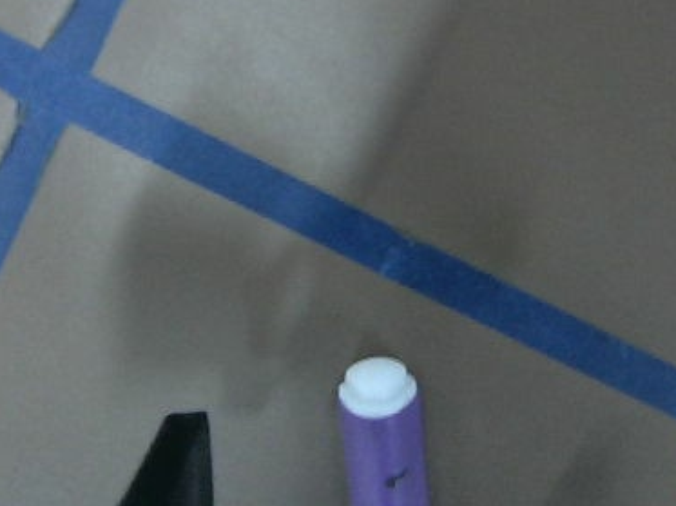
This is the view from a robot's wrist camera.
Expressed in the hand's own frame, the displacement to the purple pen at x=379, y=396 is 1.2 cm to the left, 0.8 cm up and 0.1 cm back.
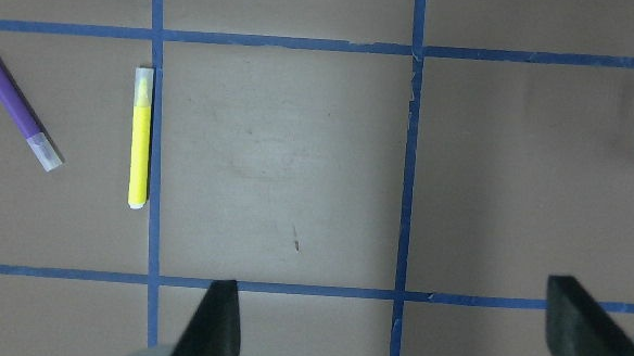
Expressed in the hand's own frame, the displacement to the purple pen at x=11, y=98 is 32.6 cm to the left, 3.2 cm up and 30.4 cm forward.
